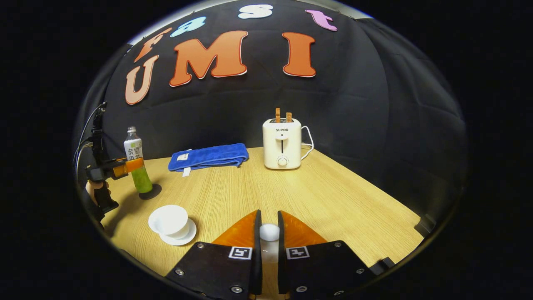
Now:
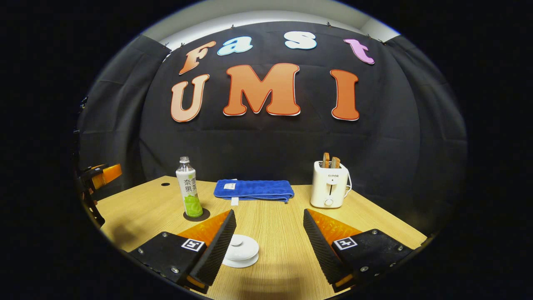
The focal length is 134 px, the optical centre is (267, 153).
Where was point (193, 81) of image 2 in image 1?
[144, 64]
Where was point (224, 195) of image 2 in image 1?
[177, 167]
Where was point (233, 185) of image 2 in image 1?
[186, 155]
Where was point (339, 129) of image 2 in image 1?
[294, 85]
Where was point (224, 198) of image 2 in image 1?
[177, 170]
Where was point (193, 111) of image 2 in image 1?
[143, 90]
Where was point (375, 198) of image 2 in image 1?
[344, 159]
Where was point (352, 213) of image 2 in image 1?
[313, 176]
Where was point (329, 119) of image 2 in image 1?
[280, 76]
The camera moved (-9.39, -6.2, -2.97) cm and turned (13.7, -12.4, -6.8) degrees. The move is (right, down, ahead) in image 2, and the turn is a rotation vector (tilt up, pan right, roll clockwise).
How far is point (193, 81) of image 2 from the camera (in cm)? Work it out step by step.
In image 1: (144, 64)
Lens distortion: too large to triangulate
Depth: about 64.9 cm
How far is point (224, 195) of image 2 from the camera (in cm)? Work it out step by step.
In image 1: (177, 167)
Lens distortion: too large to triangulate
Depth: about 55.2 cm
